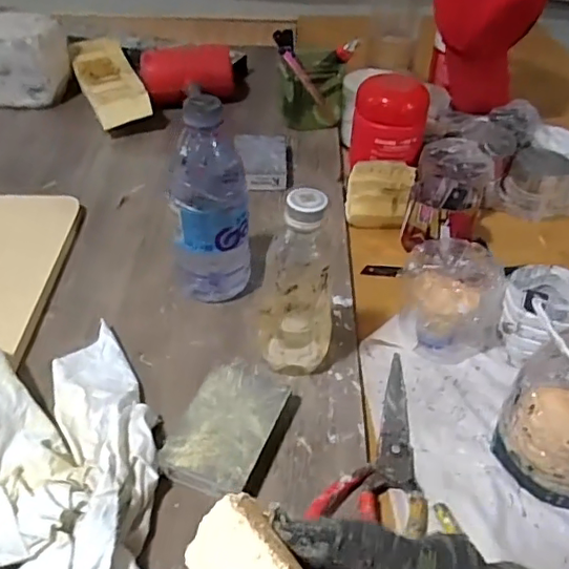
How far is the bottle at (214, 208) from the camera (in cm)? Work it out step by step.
Opposite edges: (205, 93), (211, 303)
True size ≈ 19.0 cm
Size in the image = √((211 - 205)² + (303 - 93)²) = 210 px
Focal length ≈ 590 px
Depth = focal length × true size / size in the image = 590 × 19.0 / 210 = 53.4 cm
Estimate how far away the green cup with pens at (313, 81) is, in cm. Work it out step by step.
Opposite edges: (291, 29), (292, 127)
True size ≈ 13.8 cm
Size in the image = √((292 - 291)² + (127 - 29)²) = 98 px
Depth = focal length × true size / size in the image = 590 × 13.8 / 98 = 83.1 cm
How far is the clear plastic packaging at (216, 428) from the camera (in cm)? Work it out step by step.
Opposite edges: (253, 366), (193, 489)
True size ≈ 10.6 cm
Size in the image = √((253 - 193)² + (489 - 366)²) = 137 px
Depth = focal length × true size / size in the image = 590 × 10.6 / 137 = 45.6 cm
